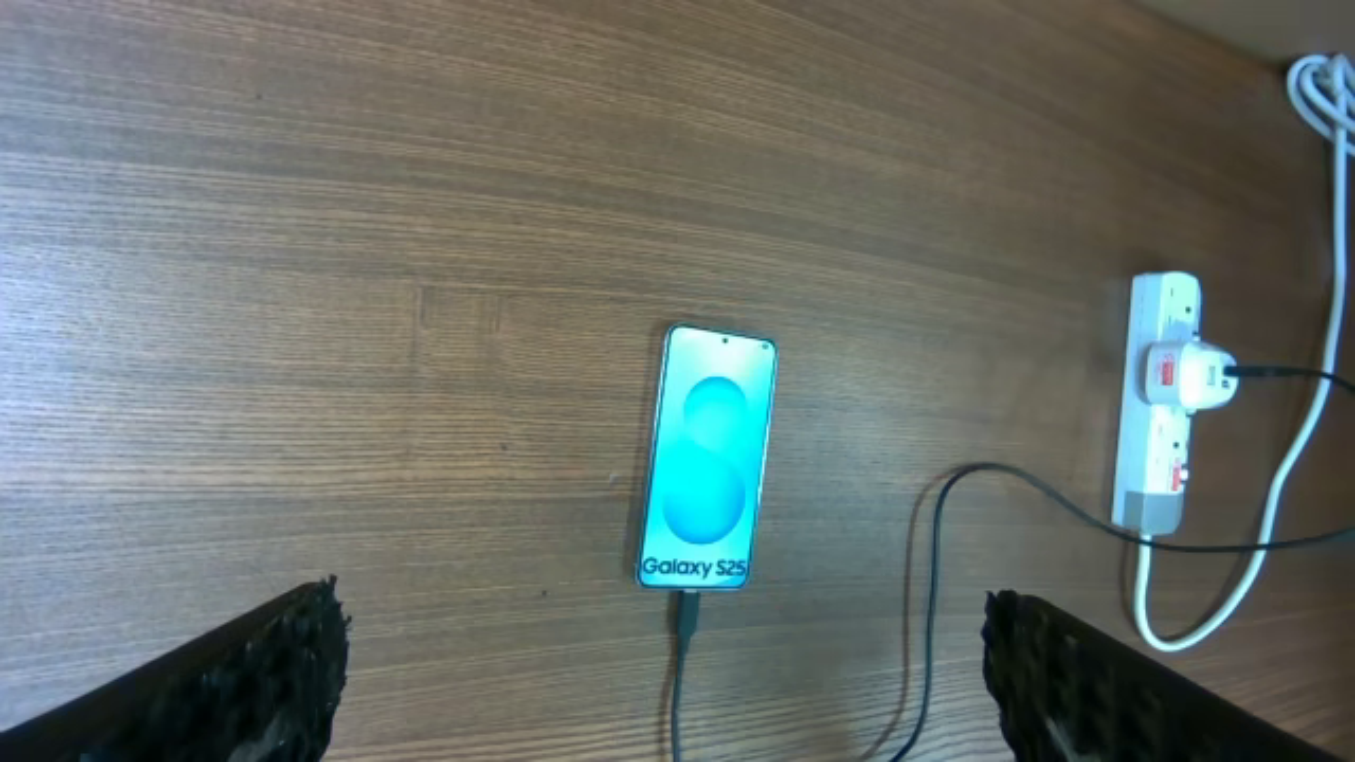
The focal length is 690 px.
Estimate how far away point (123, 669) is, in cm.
28.7
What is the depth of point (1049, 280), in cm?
51.0
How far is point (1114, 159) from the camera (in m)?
0.538
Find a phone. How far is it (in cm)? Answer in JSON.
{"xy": [716, 377], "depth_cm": 38.8}
